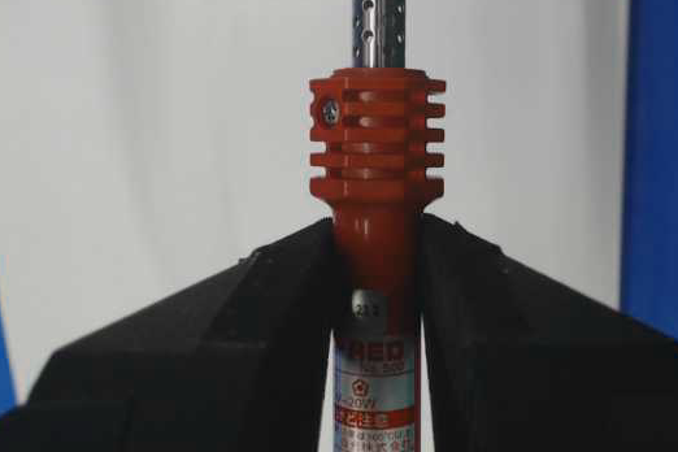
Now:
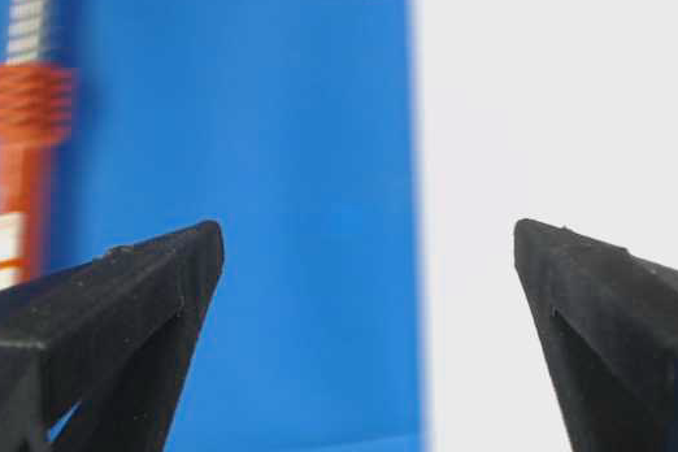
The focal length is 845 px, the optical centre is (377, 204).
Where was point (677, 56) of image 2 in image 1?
out of view
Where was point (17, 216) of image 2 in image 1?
out of view
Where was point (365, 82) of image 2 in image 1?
out of view
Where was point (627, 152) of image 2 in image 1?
out of view
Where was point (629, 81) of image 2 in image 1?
out of view
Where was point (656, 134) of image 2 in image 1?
out of view
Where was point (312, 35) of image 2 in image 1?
out of view
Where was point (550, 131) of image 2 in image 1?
out of view
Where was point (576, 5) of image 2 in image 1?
out of view
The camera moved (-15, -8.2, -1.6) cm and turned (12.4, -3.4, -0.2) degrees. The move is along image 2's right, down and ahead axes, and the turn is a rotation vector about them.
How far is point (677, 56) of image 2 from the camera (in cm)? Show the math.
In image 1: out of view, so can't triangulate
Estimated depth ≈ 30.8 cm
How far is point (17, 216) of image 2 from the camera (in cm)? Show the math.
In image 1: out of view, so can't triangulate
Estimated depth ≈ 28.9 cm
